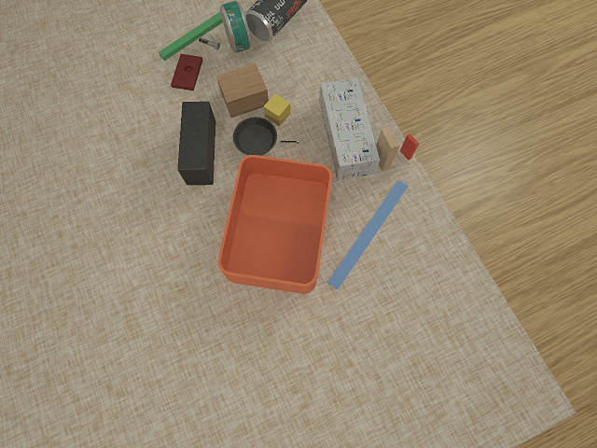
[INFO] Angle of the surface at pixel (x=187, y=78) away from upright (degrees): 90
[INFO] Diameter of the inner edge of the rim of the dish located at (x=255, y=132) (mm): 72
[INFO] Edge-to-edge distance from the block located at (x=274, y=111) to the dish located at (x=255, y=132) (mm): 9
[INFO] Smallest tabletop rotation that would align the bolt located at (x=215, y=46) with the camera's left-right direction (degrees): 23
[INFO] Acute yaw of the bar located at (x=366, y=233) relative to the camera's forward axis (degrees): 36
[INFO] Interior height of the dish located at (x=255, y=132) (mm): 12
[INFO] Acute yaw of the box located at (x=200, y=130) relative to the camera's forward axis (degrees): 1
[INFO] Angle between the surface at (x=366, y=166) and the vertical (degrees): 1
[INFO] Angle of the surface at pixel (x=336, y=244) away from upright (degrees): 90
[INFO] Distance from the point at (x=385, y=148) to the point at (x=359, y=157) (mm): 44
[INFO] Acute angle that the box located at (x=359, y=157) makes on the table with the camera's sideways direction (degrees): 80
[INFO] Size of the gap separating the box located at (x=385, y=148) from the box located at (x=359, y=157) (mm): 6
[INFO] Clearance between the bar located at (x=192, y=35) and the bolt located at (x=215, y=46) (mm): 7
